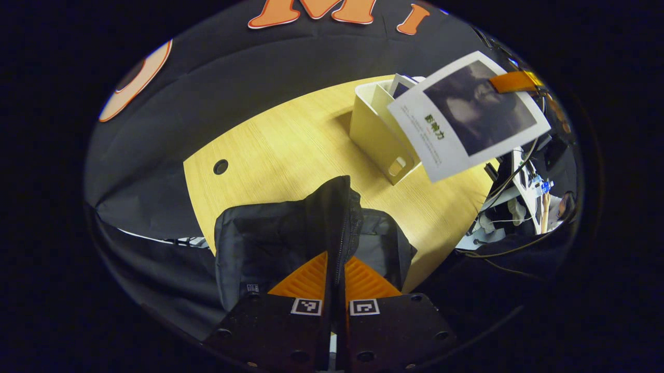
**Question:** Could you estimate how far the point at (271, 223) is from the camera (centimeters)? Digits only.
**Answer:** 33.6

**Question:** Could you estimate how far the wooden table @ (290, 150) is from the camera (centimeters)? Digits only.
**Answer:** 47.0

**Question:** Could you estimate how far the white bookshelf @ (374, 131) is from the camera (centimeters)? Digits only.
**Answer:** 36.7

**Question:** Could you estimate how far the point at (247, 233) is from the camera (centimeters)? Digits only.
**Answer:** 31.8

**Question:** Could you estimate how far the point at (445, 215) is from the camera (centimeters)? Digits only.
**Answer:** 41.9

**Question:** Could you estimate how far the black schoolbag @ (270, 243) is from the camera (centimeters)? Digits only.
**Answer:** 32.3

